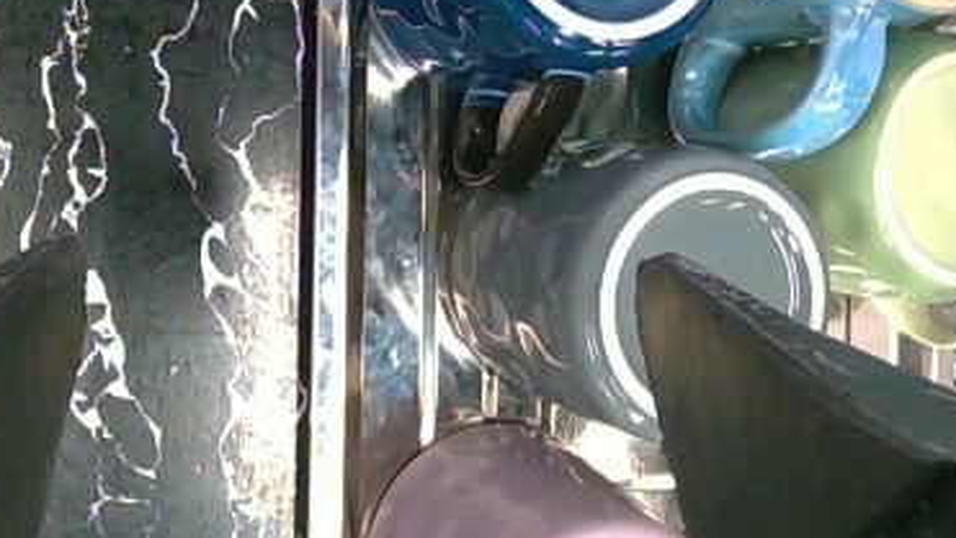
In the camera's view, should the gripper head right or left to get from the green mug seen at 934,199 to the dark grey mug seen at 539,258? left
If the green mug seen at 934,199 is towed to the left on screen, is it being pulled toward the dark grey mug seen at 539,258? yes
